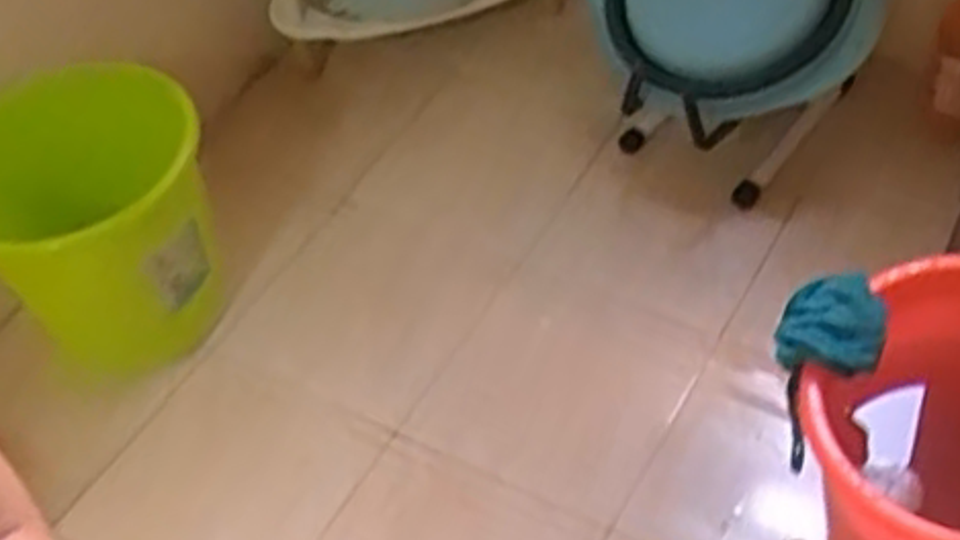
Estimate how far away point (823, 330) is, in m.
1.11
